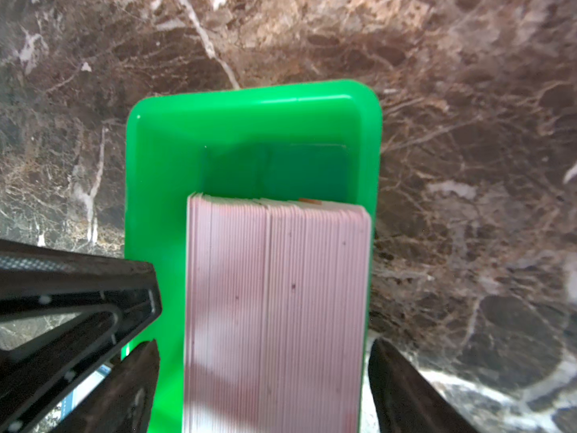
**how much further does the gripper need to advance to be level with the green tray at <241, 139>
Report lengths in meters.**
Something like 0.062 m.

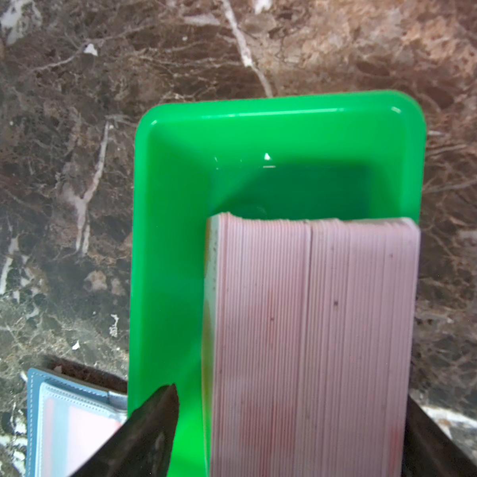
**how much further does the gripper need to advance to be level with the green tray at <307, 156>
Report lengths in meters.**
Something like 0.055 m.

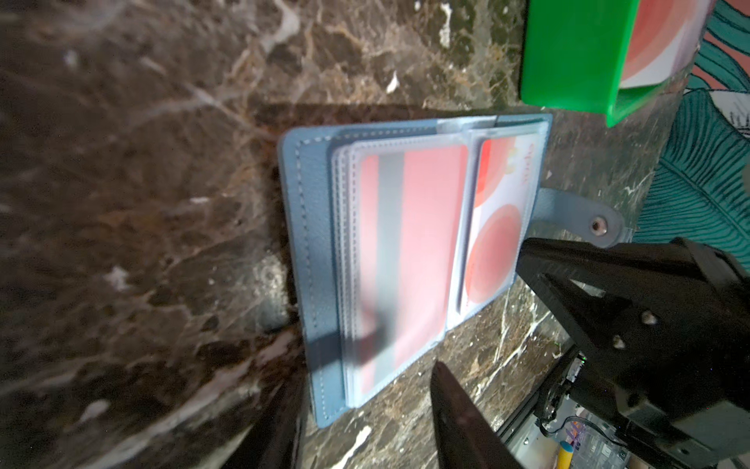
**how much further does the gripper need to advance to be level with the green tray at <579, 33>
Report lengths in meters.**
Something like 0.059 m.

